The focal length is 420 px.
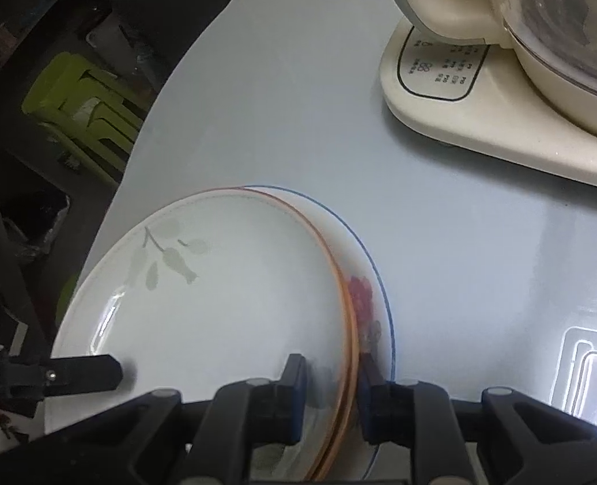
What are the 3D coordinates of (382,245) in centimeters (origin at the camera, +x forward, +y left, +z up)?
(22.0, -4.4, -0.1)

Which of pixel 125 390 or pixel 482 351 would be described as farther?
pixel 125 390

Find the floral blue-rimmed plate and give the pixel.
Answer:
(369, 304)

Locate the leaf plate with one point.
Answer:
(205, 298)

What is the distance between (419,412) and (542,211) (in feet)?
0.489

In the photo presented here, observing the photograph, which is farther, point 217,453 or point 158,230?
point 158,230

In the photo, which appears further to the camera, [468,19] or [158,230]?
[158,230]

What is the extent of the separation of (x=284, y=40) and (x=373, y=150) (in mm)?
183

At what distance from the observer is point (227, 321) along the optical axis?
0.191m

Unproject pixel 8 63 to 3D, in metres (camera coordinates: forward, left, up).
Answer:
(1.544, 1.376, 0.849)

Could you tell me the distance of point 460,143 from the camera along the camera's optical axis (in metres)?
0.195

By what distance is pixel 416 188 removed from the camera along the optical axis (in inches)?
8.91

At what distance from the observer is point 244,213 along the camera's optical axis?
190 mm

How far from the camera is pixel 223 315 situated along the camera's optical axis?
0.193 metres

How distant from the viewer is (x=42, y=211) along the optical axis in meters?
1.717

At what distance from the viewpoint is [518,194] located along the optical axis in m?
0.195

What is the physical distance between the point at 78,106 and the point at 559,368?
1491 mm

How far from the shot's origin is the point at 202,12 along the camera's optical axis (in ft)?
4.044

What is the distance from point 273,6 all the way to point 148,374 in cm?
39.3
